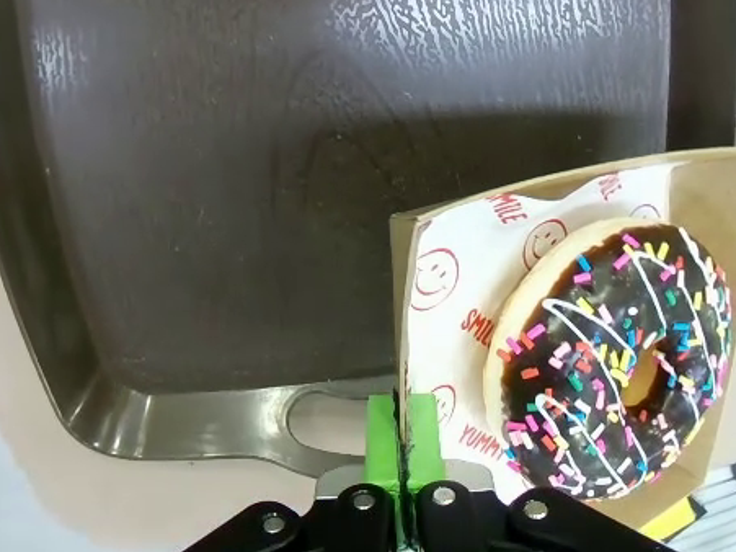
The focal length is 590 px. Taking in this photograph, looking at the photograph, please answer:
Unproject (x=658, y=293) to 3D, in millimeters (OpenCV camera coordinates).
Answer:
(87, 6, 163)

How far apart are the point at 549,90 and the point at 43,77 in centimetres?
19.1

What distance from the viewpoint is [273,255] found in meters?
0.230

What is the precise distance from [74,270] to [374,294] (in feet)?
0.415

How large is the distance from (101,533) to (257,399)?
6.02 inches

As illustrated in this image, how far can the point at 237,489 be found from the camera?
289 mm

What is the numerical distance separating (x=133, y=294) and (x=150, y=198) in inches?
1.72

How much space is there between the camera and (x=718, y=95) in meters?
0.192

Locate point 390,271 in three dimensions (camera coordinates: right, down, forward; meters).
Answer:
(0.009, -0.002, 0.236)

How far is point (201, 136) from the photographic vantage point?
207 mm

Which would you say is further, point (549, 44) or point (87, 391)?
point (87, 391)

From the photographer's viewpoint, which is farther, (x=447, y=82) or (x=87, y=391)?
(x=87, y=391)

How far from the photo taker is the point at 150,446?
24.7 cm

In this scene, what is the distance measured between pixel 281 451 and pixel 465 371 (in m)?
0.116

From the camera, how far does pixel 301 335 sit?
9.73 inches

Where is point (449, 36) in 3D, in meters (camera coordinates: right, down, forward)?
(0.028, -0.084, 0.195)

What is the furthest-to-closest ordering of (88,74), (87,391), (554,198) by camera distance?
1. (87,391)
2. (88,74)
3. (554,198)

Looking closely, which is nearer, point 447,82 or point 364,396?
point 447,82

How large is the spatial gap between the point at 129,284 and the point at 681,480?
0.237 metres

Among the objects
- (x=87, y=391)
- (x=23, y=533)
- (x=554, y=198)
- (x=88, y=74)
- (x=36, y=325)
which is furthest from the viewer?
(x=23, y=533)

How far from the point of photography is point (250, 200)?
219 millimetres

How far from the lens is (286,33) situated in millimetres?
192

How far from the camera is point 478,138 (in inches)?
8.39
